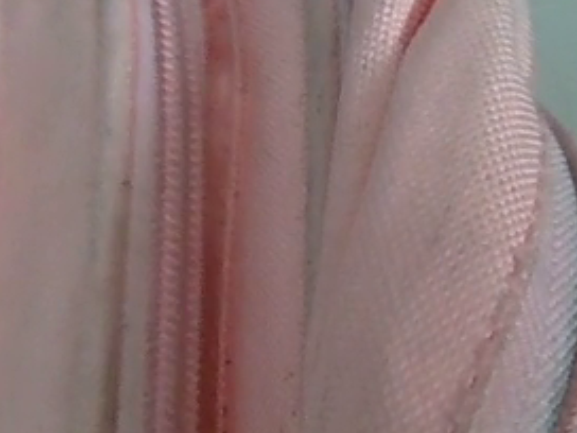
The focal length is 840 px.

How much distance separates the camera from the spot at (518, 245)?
7.4 cm

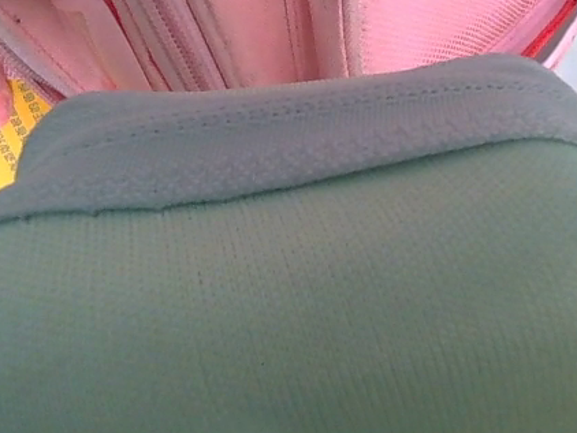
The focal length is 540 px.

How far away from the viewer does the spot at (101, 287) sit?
5.4 cm

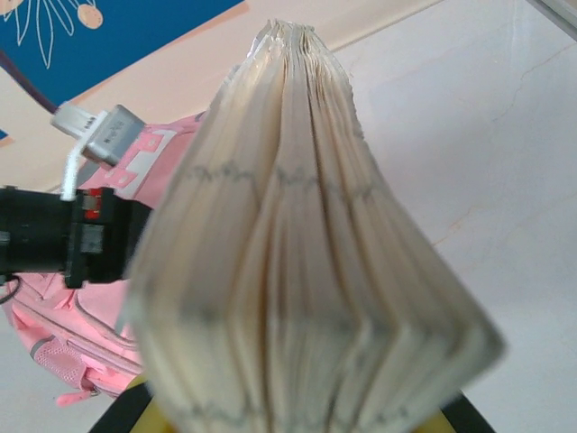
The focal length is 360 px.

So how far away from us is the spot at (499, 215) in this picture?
33.0 cm

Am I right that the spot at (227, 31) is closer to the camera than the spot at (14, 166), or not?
yes

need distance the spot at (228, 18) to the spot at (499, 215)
49.6 cm

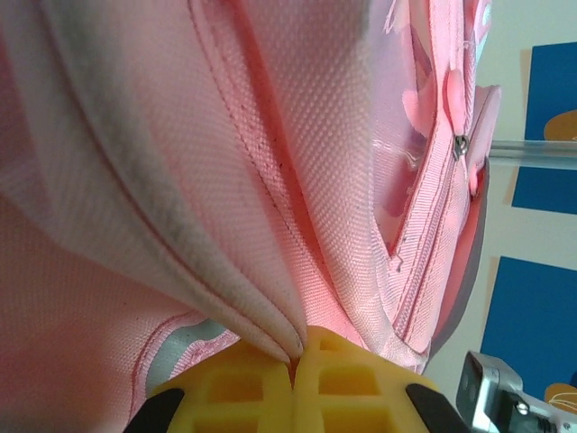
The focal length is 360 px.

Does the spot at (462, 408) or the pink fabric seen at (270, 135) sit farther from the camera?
the spot at (462, 408)

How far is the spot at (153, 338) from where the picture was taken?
8.3 cm

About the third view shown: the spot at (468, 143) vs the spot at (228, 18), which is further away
the spot at (228, 18)

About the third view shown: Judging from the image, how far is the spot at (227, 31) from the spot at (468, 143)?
42.5 cm

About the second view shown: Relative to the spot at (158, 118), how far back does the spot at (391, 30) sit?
9.6 cm

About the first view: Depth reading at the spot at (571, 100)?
39.3 cm

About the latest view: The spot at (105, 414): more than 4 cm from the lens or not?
yes

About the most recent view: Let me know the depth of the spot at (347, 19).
6.0 cm

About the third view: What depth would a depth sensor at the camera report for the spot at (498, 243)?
31.8 cm

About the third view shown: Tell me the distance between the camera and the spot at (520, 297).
28.9 cm

